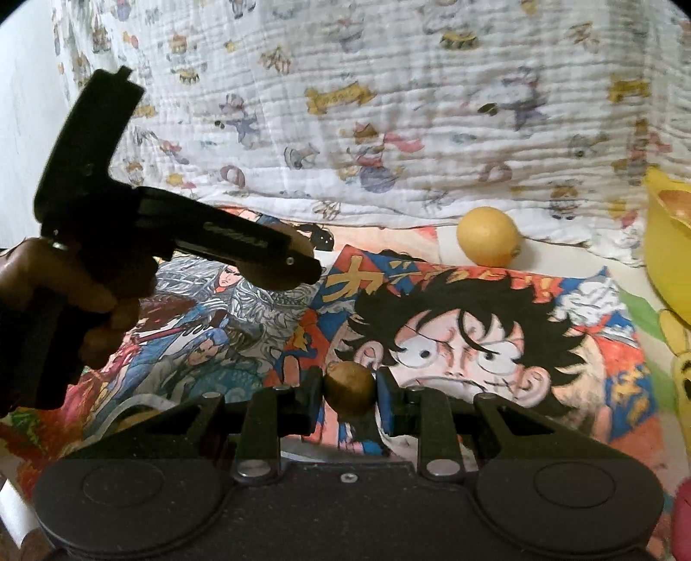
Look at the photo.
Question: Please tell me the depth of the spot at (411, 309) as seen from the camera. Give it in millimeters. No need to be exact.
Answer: 253 mm.

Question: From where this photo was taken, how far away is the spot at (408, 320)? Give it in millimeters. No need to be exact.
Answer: It's 244 mm away.

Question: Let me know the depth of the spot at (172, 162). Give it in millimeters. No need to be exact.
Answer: Estimated at 401 mm.

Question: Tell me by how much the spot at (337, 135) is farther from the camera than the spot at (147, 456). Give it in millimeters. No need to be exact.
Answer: 261 mm farther.

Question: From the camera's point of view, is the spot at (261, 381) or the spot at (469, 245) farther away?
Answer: The spot at (469, 245) sits farther back.

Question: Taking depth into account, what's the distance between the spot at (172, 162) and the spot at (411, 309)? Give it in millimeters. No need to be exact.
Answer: They're about 408 mm apart.

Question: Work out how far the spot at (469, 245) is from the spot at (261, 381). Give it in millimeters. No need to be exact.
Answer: roughly 209 mm

